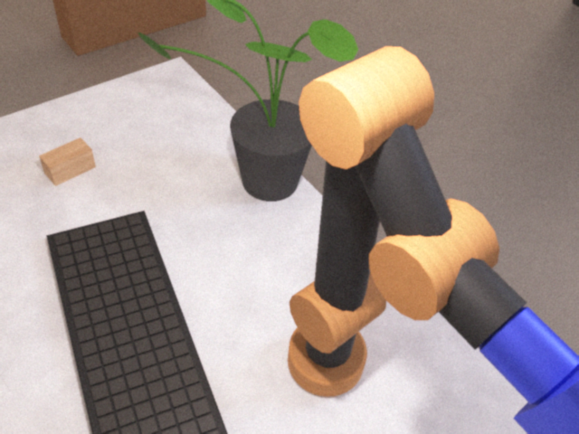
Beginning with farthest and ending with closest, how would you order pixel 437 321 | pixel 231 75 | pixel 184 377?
pixel 231 75 > pixel 437 321 > pixel 184 377

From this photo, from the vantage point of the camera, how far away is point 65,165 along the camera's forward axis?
0.883 m

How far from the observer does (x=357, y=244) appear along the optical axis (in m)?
0.539

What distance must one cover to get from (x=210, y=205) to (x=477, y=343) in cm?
51.3

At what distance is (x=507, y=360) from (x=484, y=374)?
12.56 inches

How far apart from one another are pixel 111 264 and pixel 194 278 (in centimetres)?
10.5

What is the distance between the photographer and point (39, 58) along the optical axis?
2261 mm

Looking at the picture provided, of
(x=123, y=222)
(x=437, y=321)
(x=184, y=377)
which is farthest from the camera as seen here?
(x=123, y=222)

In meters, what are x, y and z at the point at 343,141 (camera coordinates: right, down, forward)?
(0.038, -0.054, 0.445)

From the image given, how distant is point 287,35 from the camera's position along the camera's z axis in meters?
2.464

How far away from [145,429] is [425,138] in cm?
164.3

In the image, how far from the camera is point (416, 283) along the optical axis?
17.94 inches

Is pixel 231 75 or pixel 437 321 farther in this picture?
pixel 231 75

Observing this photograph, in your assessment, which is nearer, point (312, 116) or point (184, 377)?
point (312, 116)

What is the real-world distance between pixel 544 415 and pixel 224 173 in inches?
23.78

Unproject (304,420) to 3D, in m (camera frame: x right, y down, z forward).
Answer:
(0.016, 0.223, 0.684)

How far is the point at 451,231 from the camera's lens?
0.462 metres

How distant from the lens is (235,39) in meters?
2.423

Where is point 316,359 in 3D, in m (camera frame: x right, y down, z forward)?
(0.029, 0.156, 0.685)

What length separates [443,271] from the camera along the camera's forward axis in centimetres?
44.7

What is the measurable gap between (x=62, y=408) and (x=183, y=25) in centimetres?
203.6

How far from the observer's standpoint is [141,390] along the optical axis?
67.8cm
